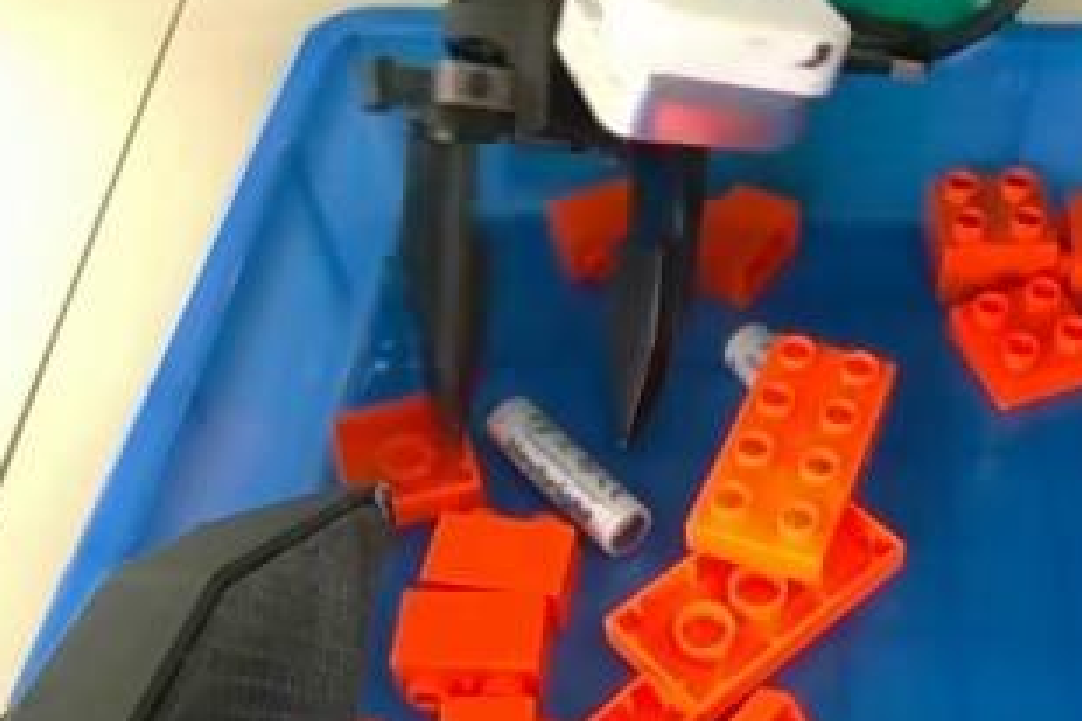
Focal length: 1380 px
the orange brick located at <775, 495> z-depth: 29 centimeters.
distance camera to the slim silver-white cylindrical battery located at <572, 477>: 31 centimeters.
the orange brick located at <775, 495> - width: 3 centimeters.
